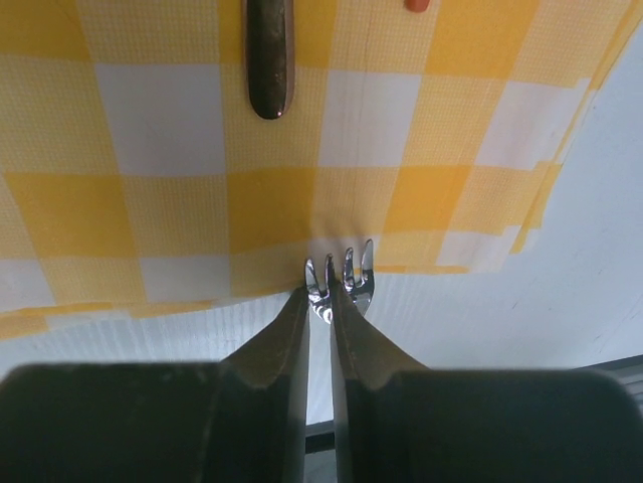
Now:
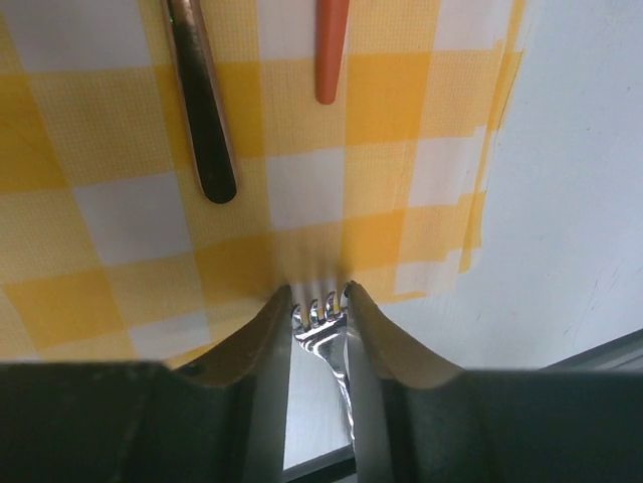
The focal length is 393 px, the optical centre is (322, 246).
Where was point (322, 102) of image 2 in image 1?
[410, 8]
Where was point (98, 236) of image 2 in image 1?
[119, 135]
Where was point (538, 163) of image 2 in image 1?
[630, 138]
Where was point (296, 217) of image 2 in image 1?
[349, 154]
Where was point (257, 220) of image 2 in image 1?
[305, 149]
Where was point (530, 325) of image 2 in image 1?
[564, 324]
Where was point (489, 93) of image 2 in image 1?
[606, 34]
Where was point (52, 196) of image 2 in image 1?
[69, 71]
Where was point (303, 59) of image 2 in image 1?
out of view
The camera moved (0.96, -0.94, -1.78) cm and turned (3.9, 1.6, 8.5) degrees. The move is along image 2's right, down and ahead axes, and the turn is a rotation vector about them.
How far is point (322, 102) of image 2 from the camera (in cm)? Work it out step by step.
Same point in image 1: (410, 8)
Lens distortion: small
Corrected for the turn = (410, 8) rotated by (-3.9, -1.6, -8.5) degrees = (363, 35)
Parallax in y = 35 − 102 = -67 px
Pixels from centre = 35 − 246 = -211 px
Depth = (focal length × move down − pixels from centre × move ahead) ÷ parallax = (393 × (-0.94) − (-211) × (-1.78)) ÷ (-67) = (-369.42 − 375.58) ÷ (-67) = -745 ÷ (-67) = 11.1 cm
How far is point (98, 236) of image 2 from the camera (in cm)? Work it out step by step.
Same point in image 1: (119, 135)
Lens distortion: small
Corrected for the turn = (119, 135) rotated by (-3.9, -1.6, -8.5) degrees = (96, 194)
Parallax in y = 194 − 236 = -42 px
Pixels from centre = 194 − 246 = -52 px
Depth = (focal length × move down − pixels from centre × move ahead) ÷ parallax = (393 × (-0.94) − (-52) × (-1.78)) ÷ (-42) = (-369.42 − 92.56) ÷ (-42) = -461.98 ÷ (-42) = 11.0 cm
